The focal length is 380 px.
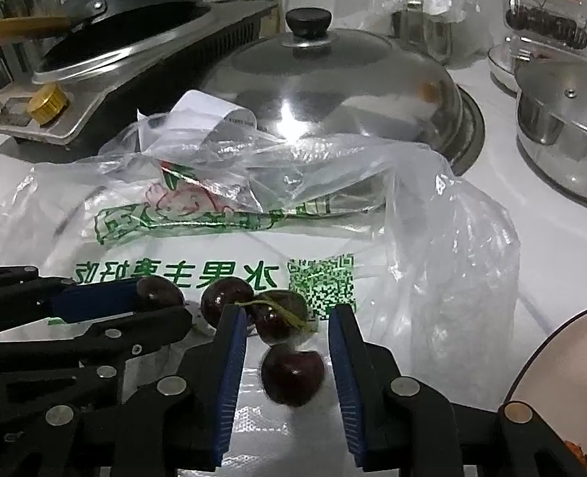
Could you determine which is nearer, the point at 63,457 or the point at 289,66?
the point at 63,457

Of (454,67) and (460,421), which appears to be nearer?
(460,421)

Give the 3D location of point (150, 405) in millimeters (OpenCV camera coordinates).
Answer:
(-30, 36, 71)

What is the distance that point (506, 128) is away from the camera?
0.312 metres

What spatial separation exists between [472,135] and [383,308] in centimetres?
20.1

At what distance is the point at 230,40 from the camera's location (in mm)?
436

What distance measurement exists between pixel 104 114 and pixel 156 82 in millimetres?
77

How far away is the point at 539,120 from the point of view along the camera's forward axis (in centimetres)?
22.7

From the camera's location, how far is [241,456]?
0.486 feet

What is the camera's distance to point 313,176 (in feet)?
0.675

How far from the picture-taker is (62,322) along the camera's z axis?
20.4cm

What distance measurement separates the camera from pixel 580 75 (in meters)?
0.225

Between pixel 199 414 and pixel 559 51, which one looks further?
pixel 559 51

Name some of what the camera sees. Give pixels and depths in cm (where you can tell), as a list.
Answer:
- loose cherry (292, 376)
- plate (544, 366): 13.1 cm

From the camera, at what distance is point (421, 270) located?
15.0cm

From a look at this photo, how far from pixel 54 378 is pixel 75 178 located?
0.172 metres

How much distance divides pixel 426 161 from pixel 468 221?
3.4 cm

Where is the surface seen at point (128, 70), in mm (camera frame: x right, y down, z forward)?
(-159, -160, 314)
